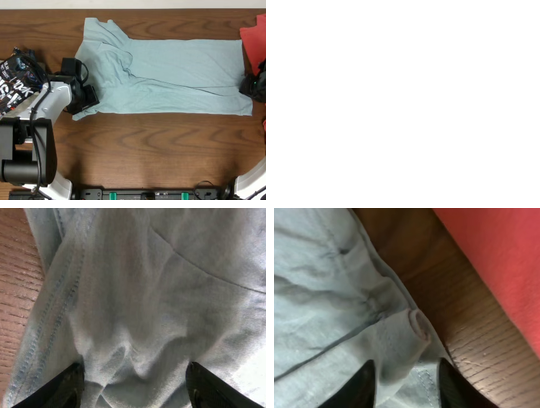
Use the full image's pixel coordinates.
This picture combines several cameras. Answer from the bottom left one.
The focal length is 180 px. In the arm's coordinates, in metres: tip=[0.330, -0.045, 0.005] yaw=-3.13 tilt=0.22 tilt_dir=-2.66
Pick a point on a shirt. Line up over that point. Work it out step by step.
Shirt: pixel (167, 291)
Where the gripper would land: (131, 364)
Gap right in the image ≈ 0.017 m
Gap up in the image ≈ 0.042 m
Image right, in the arm's axes = (cos(yaw), sin(yaw)) = (cos(-3.13), sin(-3.13)) = (-1.000, -0.012)
Image up, in the arm's axes = (-sin(yaw), cos(yaw)) = (0.012, -1.000)
Move = gap right × image right + gap up × image up = 0.017 × (-1.000, -0.012) + 0.042 × (0.012, -1.000) = (-0.016, -0.042) m
Goal = tip + move = (0.330, -0.045) + (-0.016, -0.042) = (0.314, -0.087) m
Distance to move = √((-0.016)² + (-0.042)²) = 0.045 m
Lined up before the move (within 0.02 m)? 0.045 ≥ 0.02, so no
